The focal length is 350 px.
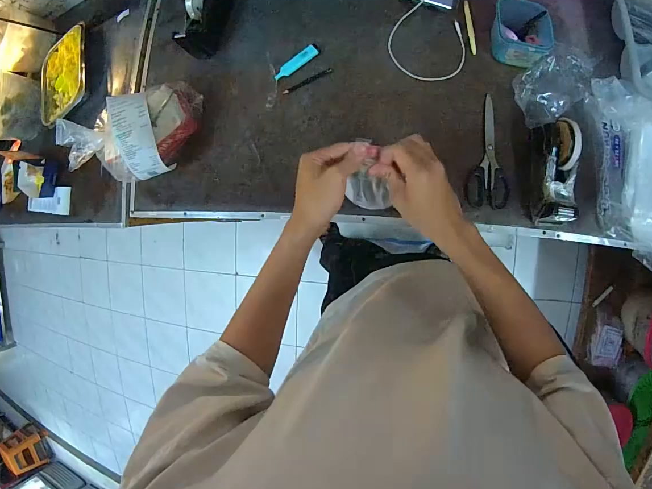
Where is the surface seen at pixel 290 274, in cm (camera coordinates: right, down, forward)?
(-3.9, 3.3, 38.6)

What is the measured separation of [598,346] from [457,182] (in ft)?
3.500

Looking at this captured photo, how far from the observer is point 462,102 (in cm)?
53.8

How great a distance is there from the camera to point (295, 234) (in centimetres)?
38.5

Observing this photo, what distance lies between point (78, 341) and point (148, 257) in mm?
929

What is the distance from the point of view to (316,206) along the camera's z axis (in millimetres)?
384

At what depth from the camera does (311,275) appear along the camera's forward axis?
134.7 cm

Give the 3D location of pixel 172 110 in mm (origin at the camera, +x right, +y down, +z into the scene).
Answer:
(-293, -262, 596)

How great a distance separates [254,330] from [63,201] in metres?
0.771

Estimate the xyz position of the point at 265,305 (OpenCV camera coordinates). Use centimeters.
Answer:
(-6.5, 6.6, 37.2)

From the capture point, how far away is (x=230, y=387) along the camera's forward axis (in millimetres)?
336

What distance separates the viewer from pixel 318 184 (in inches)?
15.10

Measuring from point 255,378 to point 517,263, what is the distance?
1.225 m

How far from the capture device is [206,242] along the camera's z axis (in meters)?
1.538

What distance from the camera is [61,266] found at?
70.22 inches

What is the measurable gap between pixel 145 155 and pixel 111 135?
8.1cm

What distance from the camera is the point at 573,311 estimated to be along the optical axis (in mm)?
1204

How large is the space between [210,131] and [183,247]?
3.421 feet
